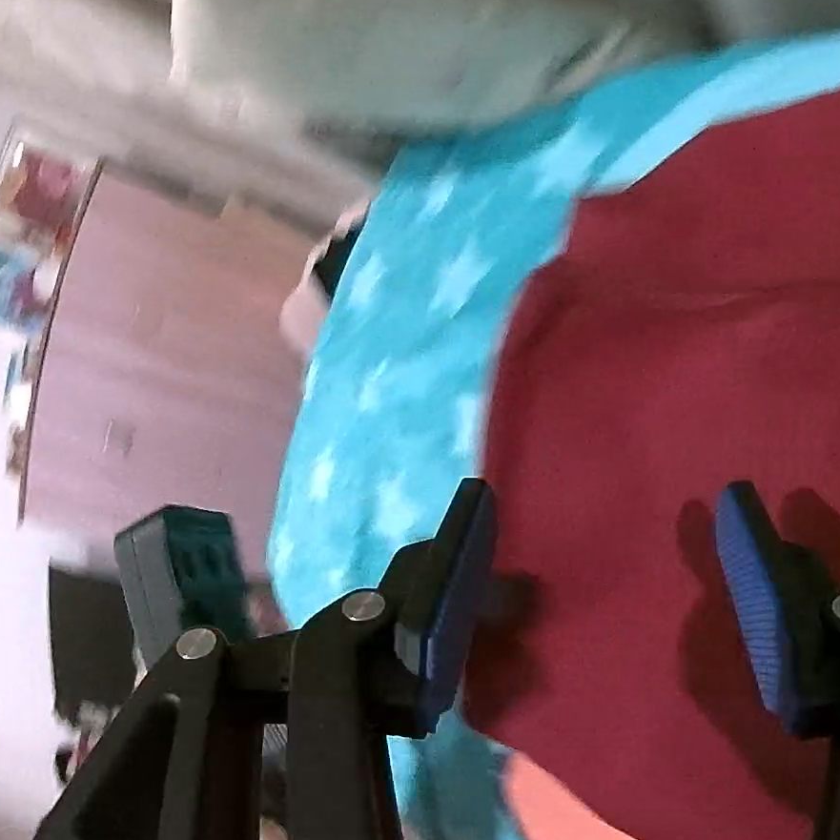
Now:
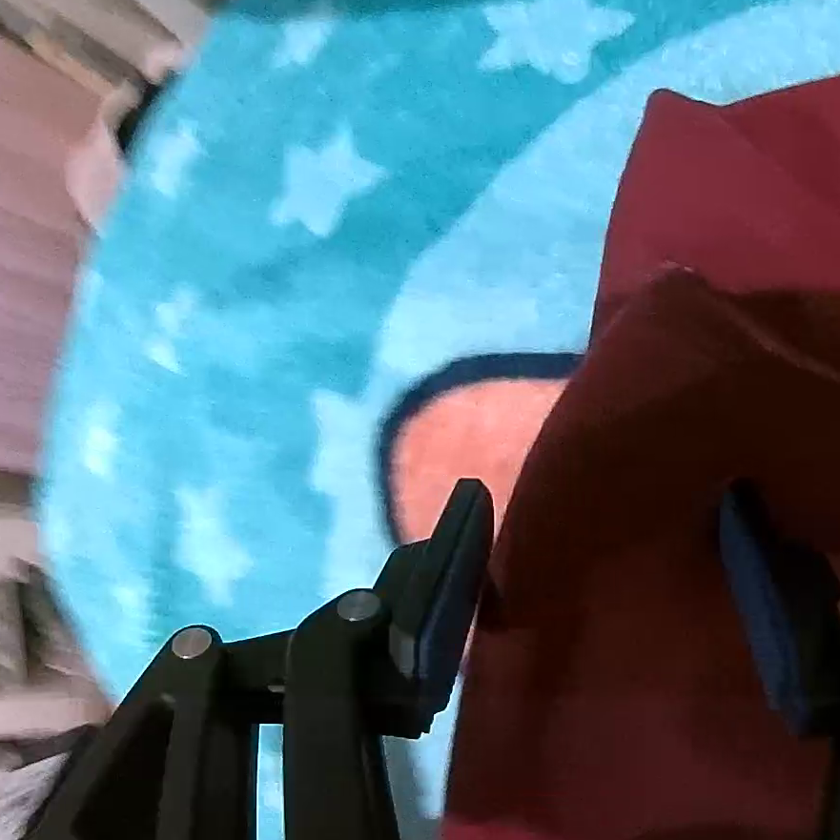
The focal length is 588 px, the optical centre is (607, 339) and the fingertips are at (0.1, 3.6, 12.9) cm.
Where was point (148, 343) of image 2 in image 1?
[356, 397]
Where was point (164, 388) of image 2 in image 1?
[366, 423]
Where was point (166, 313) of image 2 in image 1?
[368, 375]
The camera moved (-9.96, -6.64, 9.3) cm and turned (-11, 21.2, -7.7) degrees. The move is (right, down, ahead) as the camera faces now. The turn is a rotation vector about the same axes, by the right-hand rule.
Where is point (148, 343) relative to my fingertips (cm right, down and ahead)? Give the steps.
Match in image 1: (356, 397)
Lens distortion: large, but it mostly cancels out here
Without the rotation = (356, 397) rotated by (11, -21.2, 7.7) degrees = (31, 221)
Shift in y = 221 - 343 = -122 px
Pixels from centre = 221 - 339 = -118 px
Depth = (focal length × move down - pixels from centre × move ahead) / shift = (588 × (-6.64) - (-118) × 9.3) / (-122) = (-3904.32 - (-1097.4)) / (-122) = -2806.92 / (-122) = 23.0 cm
Right of the camera ≈ -23.3 cm
Down from the camera ≈ 0.2 cm
Offset = (right, down, depth) - fingertips = (-23.3, 0.2, 23.0) - (0.1, 3.6, 12.9) = (-23.4, -3.4, 10.1) cm
Between the fingers? no
